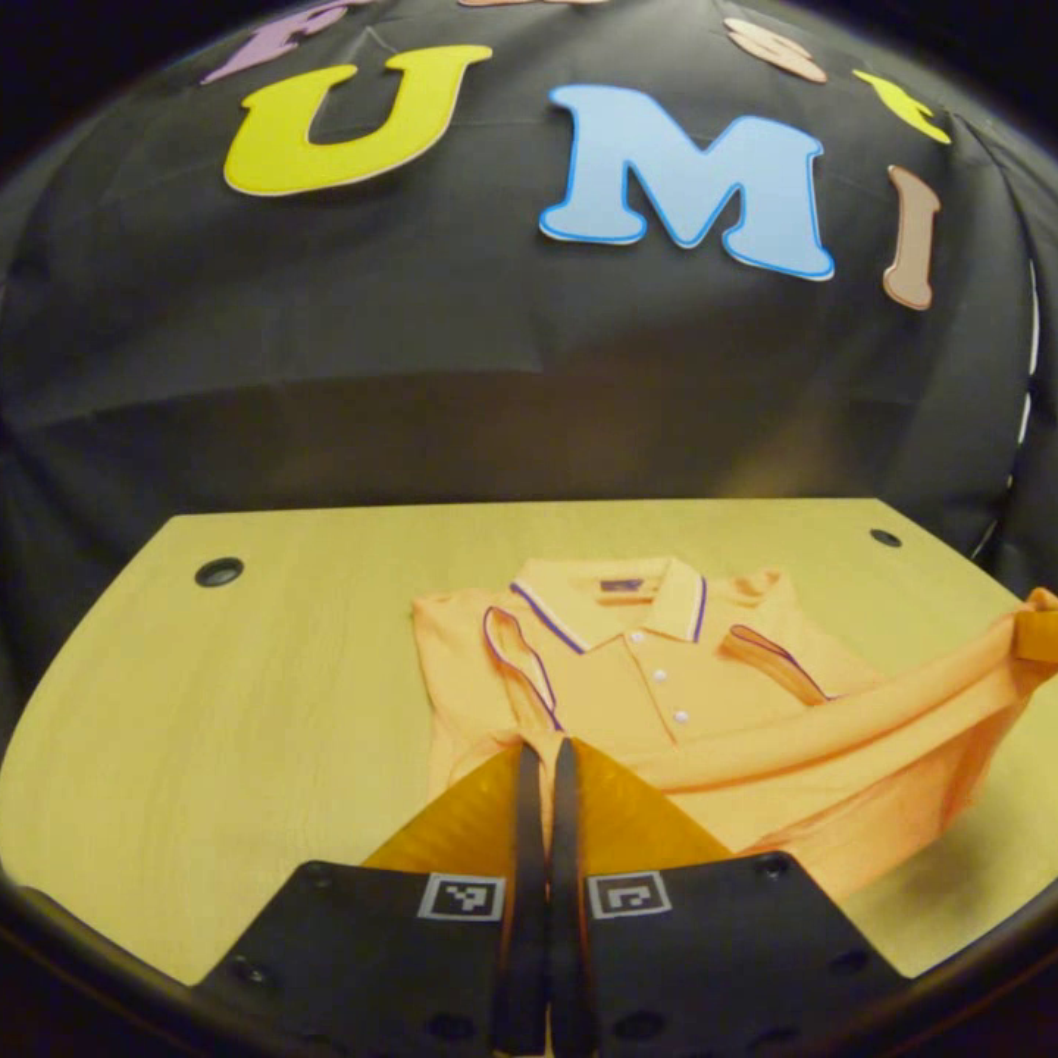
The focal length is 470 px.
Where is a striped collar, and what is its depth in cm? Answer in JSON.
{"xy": [560, 585], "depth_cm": 42.4}
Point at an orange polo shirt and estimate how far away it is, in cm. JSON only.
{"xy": [664, 663], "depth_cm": 35.0}
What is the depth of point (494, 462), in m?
0.57
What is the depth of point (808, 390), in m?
0.57
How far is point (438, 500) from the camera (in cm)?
58.7
